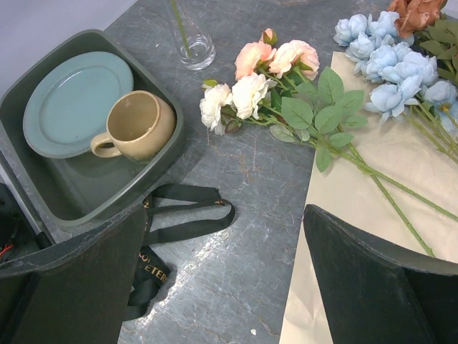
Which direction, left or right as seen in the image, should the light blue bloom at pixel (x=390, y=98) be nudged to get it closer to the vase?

Left

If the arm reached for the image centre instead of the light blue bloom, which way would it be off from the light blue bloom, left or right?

Left

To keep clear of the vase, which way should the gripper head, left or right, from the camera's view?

Right

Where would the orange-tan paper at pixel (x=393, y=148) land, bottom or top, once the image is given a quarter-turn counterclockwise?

Top

